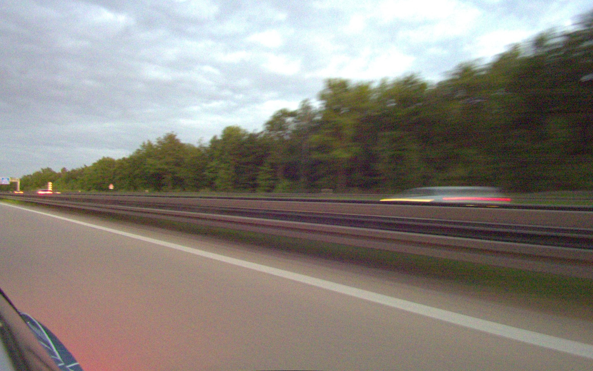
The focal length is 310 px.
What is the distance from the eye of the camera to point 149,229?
37.3 feet

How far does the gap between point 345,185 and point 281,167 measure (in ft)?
53.6

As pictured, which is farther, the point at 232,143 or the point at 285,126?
the point at 232,143

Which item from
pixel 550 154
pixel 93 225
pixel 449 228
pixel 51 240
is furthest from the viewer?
pixel 550 154

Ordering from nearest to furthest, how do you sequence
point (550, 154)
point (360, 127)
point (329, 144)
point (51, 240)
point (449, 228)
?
point (449, 228) → point (51, 240) → point (550, 154) → point (329, 144) → point (360, 127)

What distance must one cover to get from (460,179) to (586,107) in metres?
12.6

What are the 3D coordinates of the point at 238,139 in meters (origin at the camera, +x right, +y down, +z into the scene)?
(-11.64, -9.53, 66.99)

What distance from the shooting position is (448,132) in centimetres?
3840

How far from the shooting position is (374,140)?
49.7 meters

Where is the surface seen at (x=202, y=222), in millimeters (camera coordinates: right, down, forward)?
(-2475, 1027, 8514)

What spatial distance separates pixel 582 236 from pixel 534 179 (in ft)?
106

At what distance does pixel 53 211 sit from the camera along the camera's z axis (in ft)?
73.2

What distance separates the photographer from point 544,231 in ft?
17.0

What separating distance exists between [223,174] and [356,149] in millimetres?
30926

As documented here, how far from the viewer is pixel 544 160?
97.9 feet

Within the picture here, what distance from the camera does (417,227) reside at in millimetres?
6657

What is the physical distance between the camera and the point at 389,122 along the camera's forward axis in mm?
51700

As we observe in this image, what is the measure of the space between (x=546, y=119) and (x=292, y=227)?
113 ft

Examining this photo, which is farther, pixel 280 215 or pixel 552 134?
pixel 552 134

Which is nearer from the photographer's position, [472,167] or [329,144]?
[472,167]

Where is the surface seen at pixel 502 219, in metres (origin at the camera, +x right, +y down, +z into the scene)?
(2.76, 0.45, 4.06)

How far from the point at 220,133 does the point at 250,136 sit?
31.3ft

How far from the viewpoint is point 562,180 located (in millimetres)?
28137
